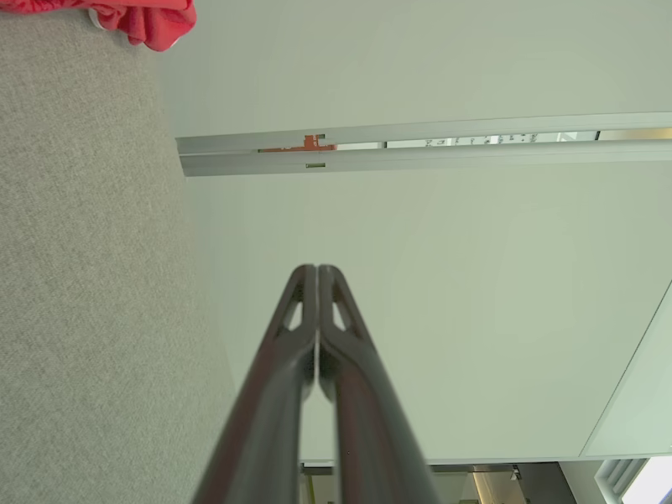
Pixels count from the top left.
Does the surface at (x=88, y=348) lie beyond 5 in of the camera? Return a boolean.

true

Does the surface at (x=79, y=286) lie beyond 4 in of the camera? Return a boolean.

true

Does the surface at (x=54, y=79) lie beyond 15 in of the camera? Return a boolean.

false

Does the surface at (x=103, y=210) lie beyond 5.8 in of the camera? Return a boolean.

true

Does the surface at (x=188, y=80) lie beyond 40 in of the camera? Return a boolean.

false

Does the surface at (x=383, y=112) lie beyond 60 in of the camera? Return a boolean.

false

